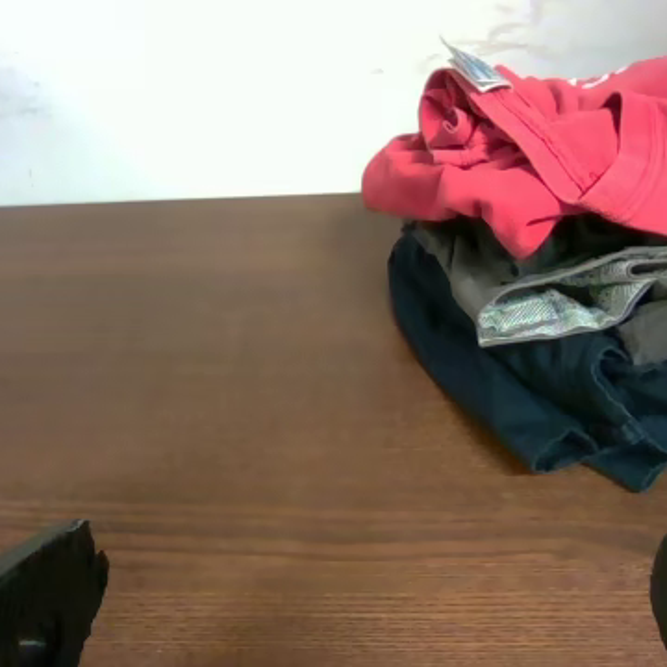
Give the distance from the end effector fingertips to the dark blue garment at (660, 408).
Options: 25 cm | 6 cm | 16 cm | 10 cm
25 cm
How far does the grey-green garment at (660, 289) sit to either side of the jaws?
Options: 14 cm left | 14 cm right
14 cm right
Let me know the depth of the grey-green garment at (660, 289).
Options: 30 cm | 14 cm | 7 cm | 3 cm
30 cm
